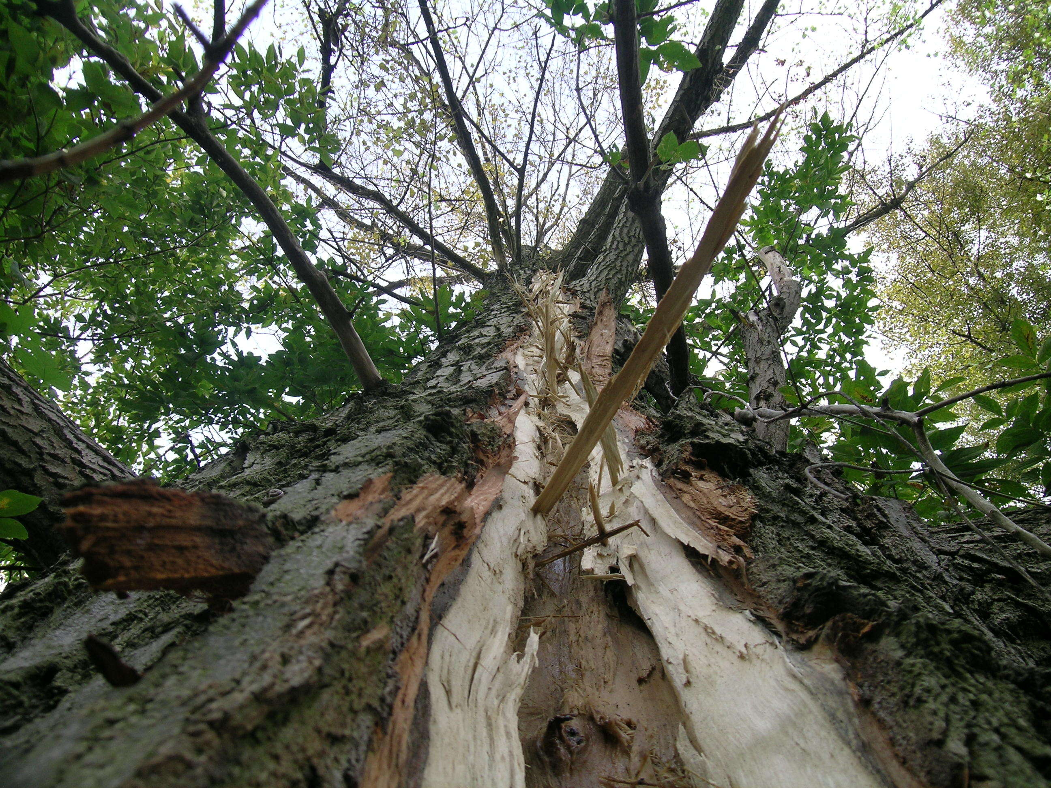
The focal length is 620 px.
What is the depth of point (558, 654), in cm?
68.5
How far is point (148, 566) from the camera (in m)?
0.44
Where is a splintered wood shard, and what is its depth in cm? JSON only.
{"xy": [665, 312], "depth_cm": 57.3}
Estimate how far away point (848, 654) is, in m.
0.55
